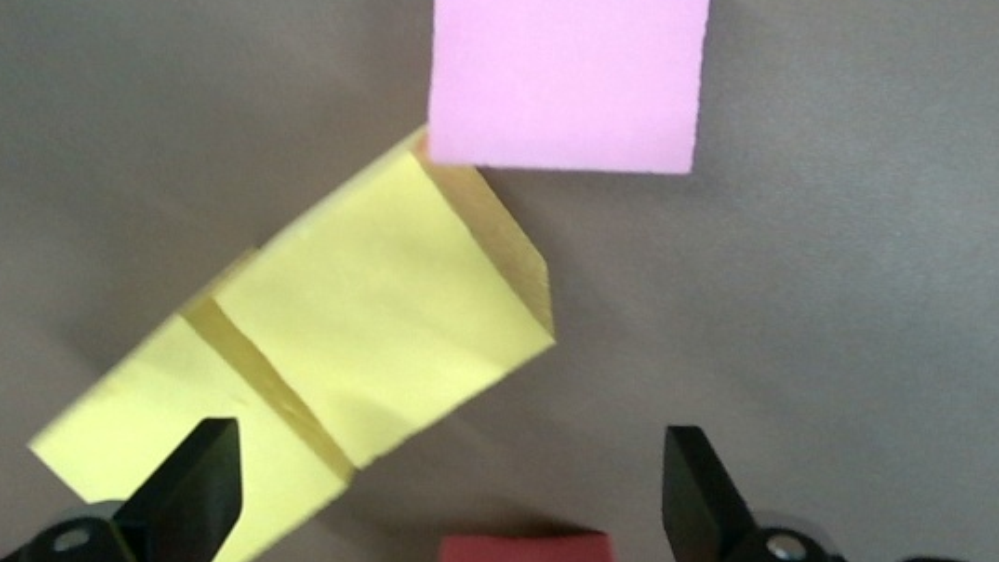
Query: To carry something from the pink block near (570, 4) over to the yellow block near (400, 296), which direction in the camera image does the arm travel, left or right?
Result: left
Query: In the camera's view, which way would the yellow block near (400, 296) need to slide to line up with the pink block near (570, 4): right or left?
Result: right
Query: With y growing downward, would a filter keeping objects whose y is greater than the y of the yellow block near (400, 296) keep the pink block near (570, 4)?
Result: no
